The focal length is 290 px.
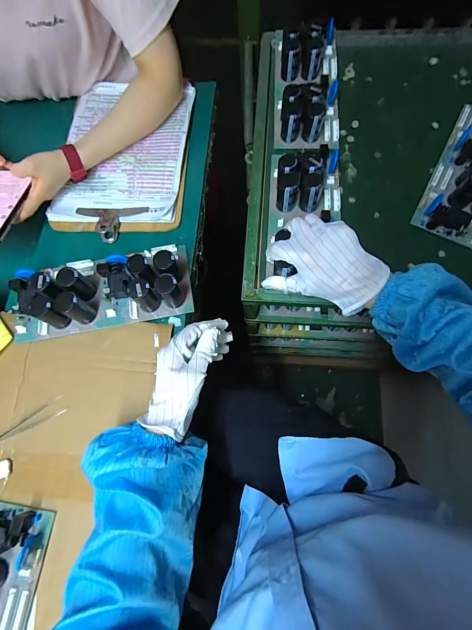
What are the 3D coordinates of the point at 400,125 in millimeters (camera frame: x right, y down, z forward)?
(292, -337, 524)

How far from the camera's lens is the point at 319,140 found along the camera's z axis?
51.4 cm

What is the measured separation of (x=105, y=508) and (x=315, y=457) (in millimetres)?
277

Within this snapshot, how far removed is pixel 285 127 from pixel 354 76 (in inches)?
7.56

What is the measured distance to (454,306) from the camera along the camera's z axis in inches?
12.50

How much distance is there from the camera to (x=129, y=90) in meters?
0.474

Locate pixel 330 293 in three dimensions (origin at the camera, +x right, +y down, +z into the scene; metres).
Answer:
(0.118, -0.027, 0.366)

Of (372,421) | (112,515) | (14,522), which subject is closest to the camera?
(112,515)

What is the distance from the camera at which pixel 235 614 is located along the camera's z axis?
0.244 metres

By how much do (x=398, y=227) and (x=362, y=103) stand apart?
0.259 metres

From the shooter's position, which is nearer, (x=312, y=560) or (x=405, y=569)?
(x=405, y=569)

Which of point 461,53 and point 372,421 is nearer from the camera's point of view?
point 461,53

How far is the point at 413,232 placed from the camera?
0.464 m

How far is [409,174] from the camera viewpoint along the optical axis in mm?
493

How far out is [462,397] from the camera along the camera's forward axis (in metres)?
0.311

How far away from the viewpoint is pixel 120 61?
54.6 centimetres

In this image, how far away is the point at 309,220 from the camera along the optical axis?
0.382m

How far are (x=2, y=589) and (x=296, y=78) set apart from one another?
86.5 cm

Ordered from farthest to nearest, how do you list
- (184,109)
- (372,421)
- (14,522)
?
(372,421) → (184,109) → (14,522)

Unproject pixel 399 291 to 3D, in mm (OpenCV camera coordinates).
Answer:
(175, -25, 315)

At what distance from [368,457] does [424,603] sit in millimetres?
254

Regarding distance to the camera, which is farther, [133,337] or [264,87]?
[264,87]

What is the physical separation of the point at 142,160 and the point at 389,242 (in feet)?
1.404
